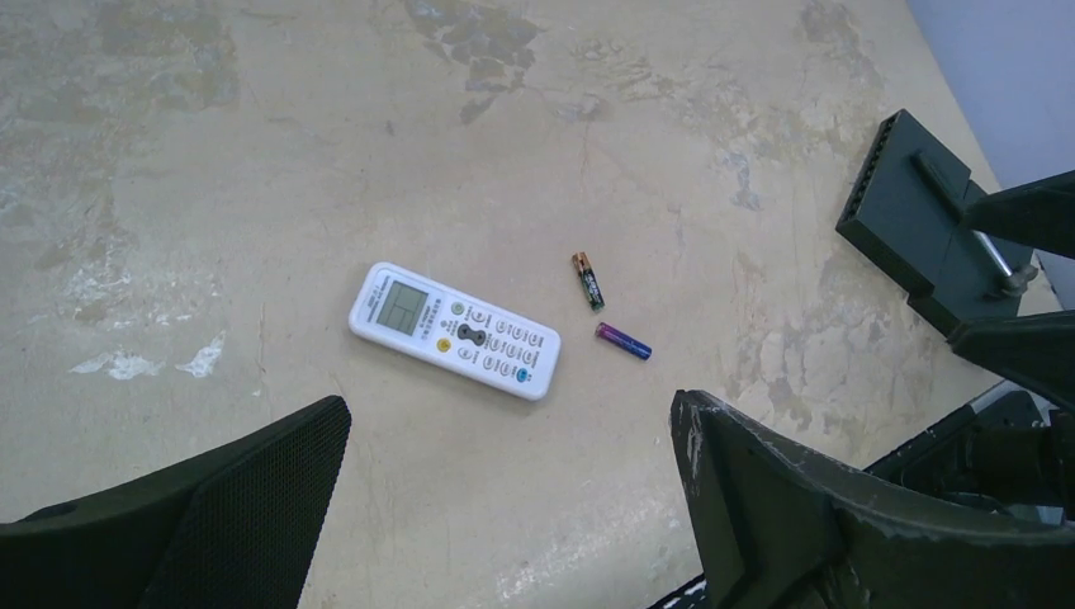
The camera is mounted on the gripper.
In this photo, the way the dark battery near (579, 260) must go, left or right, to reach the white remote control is left.
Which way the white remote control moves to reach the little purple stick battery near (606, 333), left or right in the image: right.
